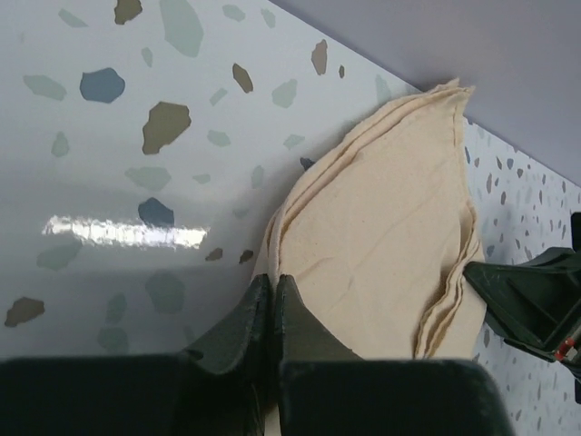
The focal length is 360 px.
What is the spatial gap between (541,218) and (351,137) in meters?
0.388

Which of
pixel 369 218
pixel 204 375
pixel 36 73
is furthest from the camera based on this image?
pixel 369 218

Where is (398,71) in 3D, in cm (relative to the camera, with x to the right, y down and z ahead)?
(6.9, -10.2, 24.0)

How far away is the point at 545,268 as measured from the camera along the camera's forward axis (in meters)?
0.288

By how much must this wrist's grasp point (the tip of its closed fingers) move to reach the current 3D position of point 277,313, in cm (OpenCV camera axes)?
(0.3, 0.2, -4.8)

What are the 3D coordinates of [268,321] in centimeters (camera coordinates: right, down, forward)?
(-0.8, 2.8, 9.9)

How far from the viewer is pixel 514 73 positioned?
0.233m

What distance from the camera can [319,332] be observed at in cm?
8.7

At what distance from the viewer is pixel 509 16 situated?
178 millimetres

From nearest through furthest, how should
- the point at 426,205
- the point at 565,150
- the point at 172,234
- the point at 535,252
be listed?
the point at 172,234 → the point at 426,205 → the point at 565,150 → the point at 535,252

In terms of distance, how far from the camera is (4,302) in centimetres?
11.2

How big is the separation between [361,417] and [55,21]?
151 mm

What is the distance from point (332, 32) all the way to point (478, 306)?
0.780 ft

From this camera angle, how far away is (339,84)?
0.208 metres

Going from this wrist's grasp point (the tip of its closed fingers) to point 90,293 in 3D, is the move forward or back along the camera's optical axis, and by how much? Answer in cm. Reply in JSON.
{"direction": "back", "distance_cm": 2.1}

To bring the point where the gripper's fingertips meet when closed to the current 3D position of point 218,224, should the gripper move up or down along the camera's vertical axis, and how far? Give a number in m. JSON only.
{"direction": "up", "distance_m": 0.023}

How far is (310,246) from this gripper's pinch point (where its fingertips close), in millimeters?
41

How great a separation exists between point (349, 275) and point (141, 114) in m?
0.137

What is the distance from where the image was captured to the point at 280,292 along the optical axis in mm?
119

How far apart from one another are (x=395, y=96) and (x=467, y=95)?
0.204 ft

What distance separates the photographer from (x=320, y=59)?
0.198 metres

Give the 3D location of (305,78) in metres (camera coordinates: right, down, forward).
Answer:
(0.005, -0.077, 0.191)

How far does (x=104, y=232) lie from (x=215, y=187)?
49mm

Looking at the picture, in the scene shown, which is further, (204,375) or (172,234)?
(172,234)

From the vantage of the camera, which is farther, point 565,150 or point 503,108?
point 565,150

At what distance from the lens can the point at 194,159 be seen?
5.97 inches

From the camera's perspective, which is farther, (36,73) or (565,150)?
(565,150)
